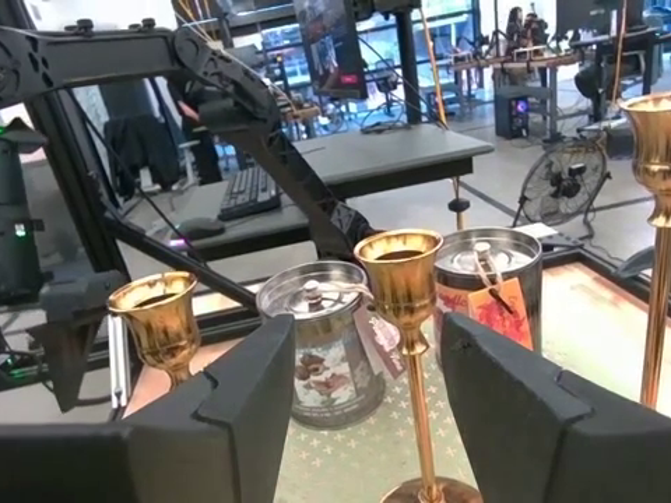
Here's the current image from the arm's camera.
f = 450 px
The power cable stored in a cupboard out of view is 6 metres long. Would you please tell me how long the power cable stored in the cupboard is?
The power cable in the cupboard is 6 metres long.

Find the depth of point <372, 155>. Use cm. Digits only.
113.5

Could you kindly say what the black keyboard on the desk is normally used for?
Typing on a computer

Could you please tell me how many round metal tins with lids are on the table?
Two tins

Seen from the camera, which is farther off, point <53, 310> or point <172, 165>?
point <172, 165>

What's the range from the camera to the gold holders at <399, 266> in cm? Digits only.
16.2

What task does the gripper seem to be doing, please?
The gripper seems to be reaching for a gold candlestick holder.

